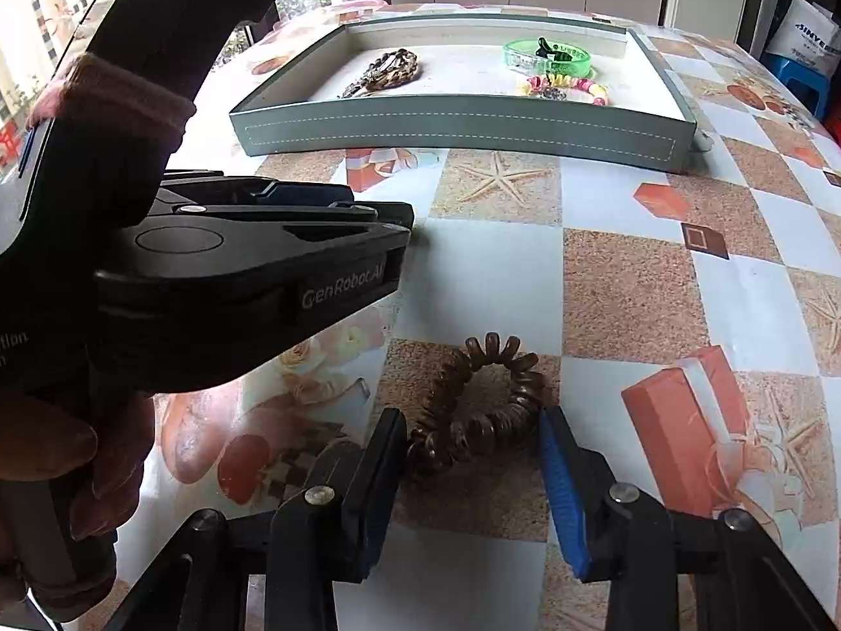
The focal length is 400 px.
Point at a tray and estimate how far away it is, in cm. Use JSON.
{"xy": [463, 101], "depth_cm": 18.8}
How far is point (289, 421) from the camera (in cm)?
13.1
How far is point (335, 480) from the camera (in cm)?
8.3
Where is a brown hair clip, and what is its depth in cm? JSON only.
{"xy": [441, 439], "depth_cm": 12.0}
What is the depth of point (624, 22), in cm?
40.6
